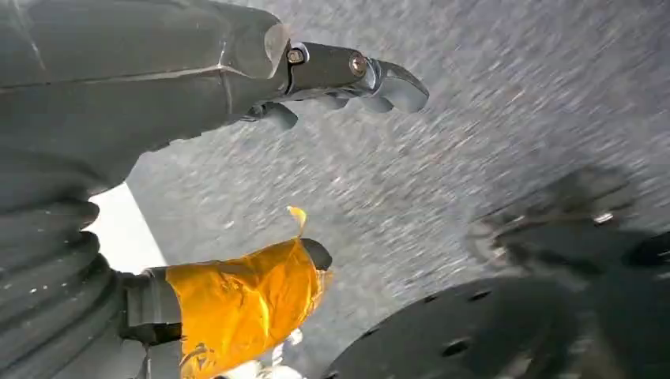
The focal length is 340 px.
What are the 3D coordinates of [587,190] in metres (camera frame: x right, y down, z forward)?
(0.355, -0.001, 0.483)

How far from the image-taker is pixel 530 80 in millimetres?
507

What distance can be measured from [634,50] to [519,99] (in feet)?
0.47

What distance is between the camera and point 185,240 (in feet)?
3.35

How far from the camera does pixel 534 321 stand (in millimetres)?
90

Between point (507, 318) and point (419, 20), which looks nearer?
point (507, 318)

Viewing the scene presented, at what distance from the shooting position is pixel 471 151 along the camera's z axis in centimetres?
56.9

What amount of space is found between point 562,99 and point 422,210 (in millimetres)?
280

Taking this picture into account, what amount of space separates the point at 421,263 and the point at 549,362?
23.39 inches

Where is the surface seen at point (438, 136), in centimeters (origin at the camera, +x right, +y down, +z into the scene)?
(17.1, -9.6, 59.3)

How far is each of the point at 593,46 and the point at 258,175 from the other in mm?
673

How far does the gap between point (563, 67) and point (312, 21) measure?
1.497 feet

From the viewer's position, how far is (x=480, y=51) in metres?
0.54

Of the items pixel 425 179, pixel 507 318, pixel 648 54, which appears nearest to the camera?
pixel 507 318

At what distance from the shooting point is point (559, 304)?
94mm

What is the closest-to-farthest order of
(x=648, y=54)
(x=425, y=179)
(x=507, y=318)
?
(x=507, y=318) < (x=648, y=54) < (x=425, y=179)

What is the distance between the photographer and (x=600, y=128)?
47.3 cm

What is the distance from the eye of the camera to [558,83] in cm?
48.9

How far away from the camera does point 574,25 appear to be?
46.8 centimetres

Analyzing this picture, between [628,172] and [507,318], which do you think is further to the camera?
[628,172]

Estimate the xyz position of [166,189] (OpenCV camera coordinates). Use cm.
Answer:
(-52.8, -0.5, 101.8)

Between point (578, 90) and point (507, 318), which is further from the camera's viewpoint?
point (578, 90)

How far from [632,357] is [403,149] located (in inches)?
20.97
